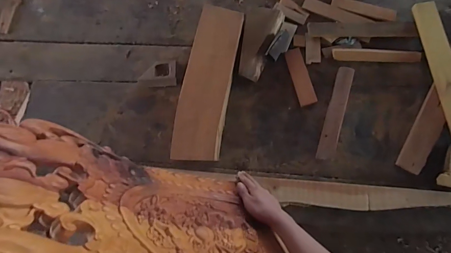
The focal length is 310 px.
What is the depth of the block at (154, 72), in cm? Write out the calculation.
Endpoints: (137, 78), (176, 78)
True size ≈ 12.0 cm
Size in the image = 176 - 137 = 39 px
Distance = focal length · true size / size in the image = 310 · 12.0 / 39 = 95.4 cm
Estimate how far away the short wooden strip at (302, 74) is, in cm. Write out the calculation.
Endpoints: (290, 49), (309, 106)
True size ≈ 18.7 cm
Size in the image = √((309 - 290)² + (106 - 49)²) = 60 px
Distance = focal length · true size / size in the image = 310 · 18.7 / 60 = 96.6 cm
